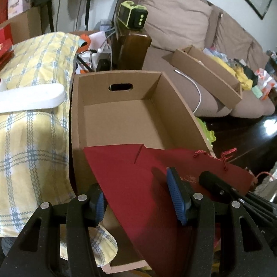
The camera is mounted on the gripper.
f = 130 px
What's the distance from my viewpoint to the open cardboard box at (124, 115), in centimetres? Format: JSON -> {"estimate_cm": 37.4}
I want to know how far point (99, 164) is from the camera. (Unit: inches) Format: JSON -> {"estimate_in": 4.5}
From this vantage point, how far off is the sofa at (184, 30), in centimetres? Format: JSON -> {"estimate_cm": 57.0}
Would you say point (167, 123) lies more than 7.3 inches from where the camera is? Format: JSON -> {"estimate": true}
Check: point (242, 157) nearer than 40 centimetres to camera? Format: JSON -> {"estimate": false}
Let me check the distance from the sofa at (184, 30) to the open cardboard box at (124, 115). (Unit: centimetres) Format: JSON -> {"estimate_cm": 68.7}
